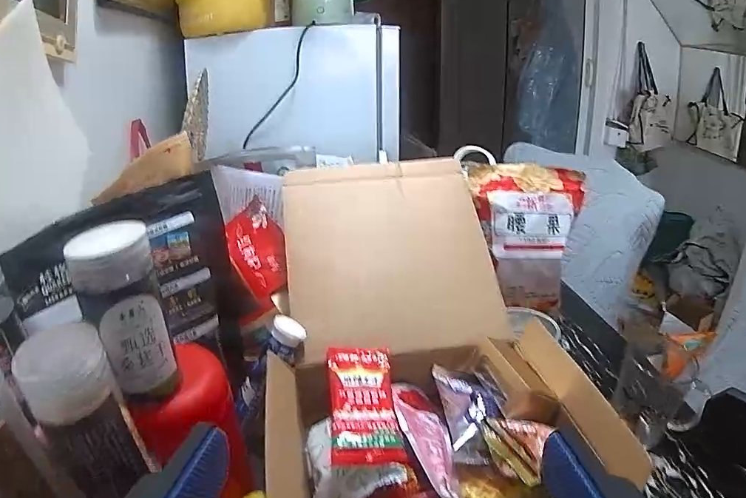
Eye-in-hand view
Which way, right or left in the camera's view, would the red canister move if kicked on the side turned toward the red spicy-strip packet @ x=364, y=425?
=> Left
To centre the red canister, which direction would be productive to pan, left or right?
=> Left
